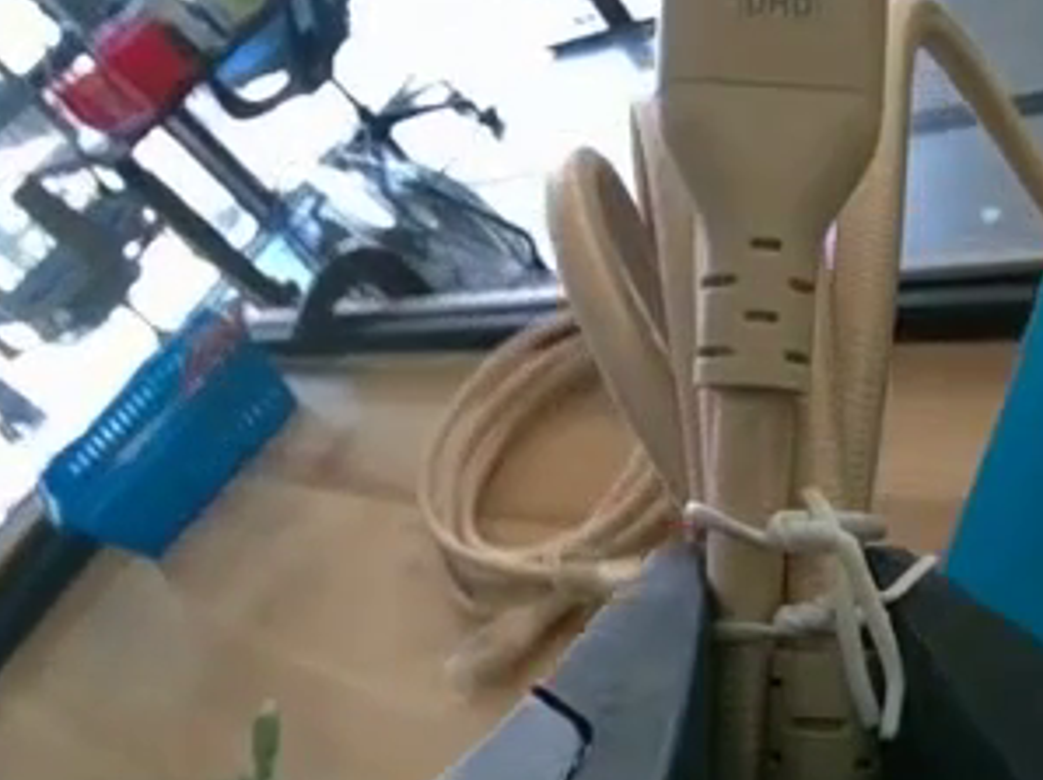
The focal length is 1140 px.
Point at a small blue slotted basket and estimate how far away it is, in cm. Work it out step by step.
Pixel: (197, 410)
Edge pixels: (83, 533), (257, 351)
Size in pixels = √((257 - 83)² + (533 - 351)²) = 252 px
Real size ≈ 14.0 cm
Distance = focal length × real size / size in pixels = 1140 × 14.0 / 252 = 63.3 cm
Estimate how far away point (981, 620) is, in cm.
8.8
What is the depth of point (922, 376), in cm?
40.1
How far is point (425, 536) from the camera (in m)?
0.524
